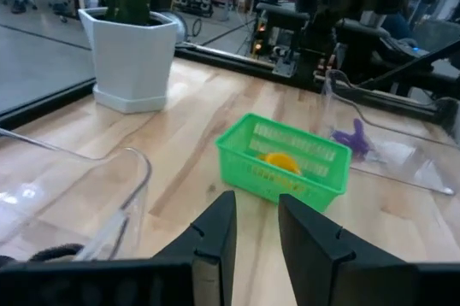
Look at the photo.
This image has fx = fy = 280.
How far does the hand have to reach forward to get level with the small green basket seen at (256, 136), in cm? Around 30.8cm to go.
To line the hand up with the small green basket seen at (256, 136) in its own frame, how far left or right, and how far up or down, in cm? Move 2.0cm right and 5.8cm down.
